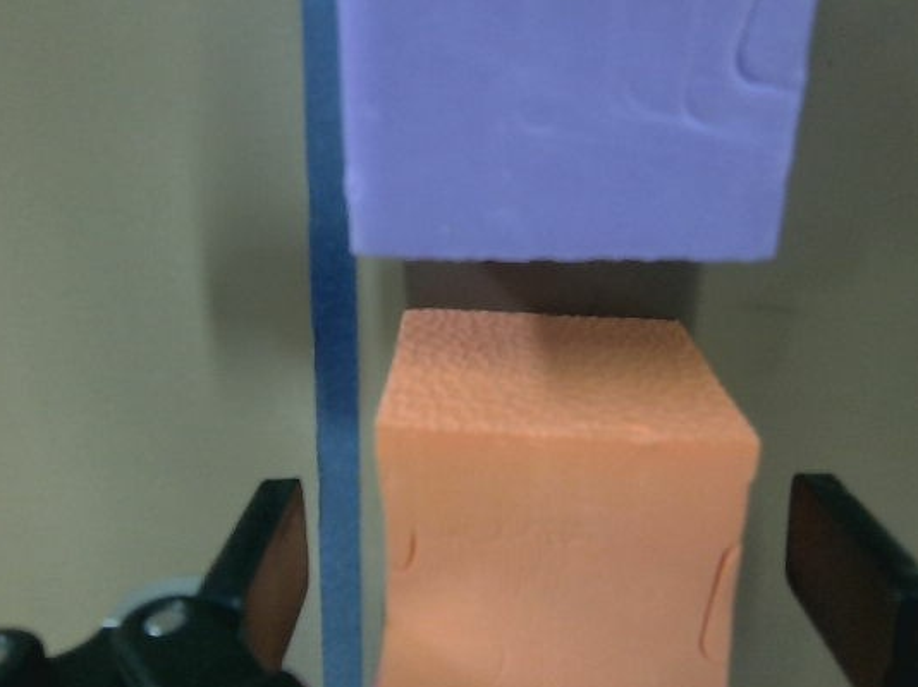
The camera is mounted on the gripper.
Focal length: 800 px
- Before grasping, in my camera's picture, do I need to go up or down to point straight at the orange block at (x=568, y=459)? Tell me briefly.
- Up in the wrist-cam view.
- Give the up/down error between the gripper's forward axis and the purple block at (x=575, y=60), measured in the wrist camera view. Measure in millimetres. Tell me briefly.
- Shift 79 mm up to line up.
